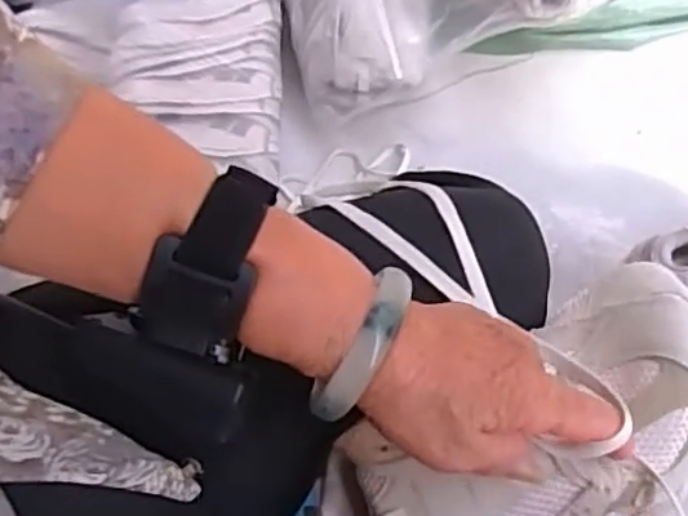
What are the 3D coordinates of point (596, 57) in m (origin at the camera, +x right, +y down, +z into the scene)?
(0.296, -0.230, 0.919)

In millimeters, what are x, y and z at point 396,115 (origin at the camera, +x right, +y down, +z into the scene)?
(65, -161, 929)

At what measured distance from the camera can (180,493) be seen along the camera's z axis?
1.115 ft

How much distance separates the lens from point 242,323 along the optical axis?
28.9 centimetres

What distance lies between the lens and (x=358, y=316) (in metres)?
0.295

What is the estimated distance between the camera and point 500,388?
11.87 inches

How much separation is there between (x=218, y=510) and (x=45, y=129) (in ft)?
0.627

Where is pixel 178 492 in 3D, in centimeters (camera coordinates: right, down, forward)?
(-6.9, 10.0, 34.0)

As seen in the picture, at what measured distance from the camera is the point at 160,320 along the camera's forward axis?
0.306m

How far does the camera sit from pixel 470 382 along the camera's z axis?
0.981ft

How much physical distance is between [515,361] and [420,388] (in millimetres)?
43

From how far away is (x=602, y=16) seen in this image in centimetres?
88.9

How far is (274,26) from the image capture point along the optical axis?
2.894 feet

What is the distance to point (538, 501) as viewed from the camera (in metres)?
0.354
